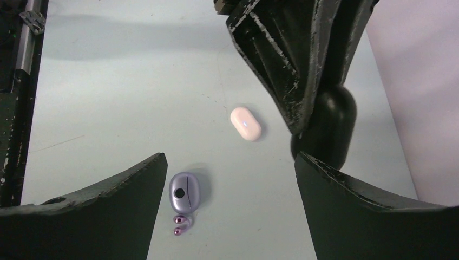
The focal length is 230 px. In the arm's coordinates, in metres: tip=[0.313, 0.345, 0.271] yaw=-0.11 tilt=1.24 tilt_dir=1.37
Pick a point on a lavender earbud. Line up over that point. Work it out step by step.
Lavender earbud: at (181, 219)
Spot straight below the gripper: (191, 190)
Error right in the picture ~ -0.012 m
Error up in the picture ~ -0.043 m
Picture right, in the arm's axes = (cos(yaw), sin(yaw)) = (cos(-0.11), sin(-0.11)) = (0.994, -0.110)
Picture up, in the arm's axes = (-sin(yaw), cos(yaw)) = (0.110, 0.994)
Move = error right * picture right + error up * picture up = -0.012 * (0.994, -0.110) + (-0.043) * (0.110, 0.994) = (-0.017, -0.041) m
Target = tip + move = (0.313, 0.345) + (-0.017, -0.041) = (0.296, 0.304) m
Distance to move = sqrt((-0.017)**2 + (-0.041)**2) = 0.044 m
Lined up before moving (within 0.02 m)? 0.044 >= 0.02, so no
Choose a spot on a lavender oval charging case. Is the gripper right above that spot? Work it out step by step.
Lavender oval charging case: at (184, 185)
Spot straight below the gripper: (191, 190)
Error right in the picture ~ -0.012 m
Error up in the picture ~ 0.007 m
Picture right, in the arm's axes = (cos(yaw), sin(yaw)) = (cos(-0.11), sin(-0.11)) = (0.994, -0.110)
Picture up, in the arm's axes = (-sin(yaw), cos(yaw)) = (0.110, 0.994)
Move = error right * picture right + error up * picture up = -0.012 * (0.994, -0.110) + 0.007 * (0.110, 0.994) = (-0.011, 0.008) m
Target = tip + move = (0.313, 0.345) + (-0.011, 0.008) = (0.302, 0.353) m
Distance to move = sqrt((-0.011)**2 + 0.008**2) = 0.014 m
Lined up (within 0.02 m)? 0.014 < 0.02, so yes
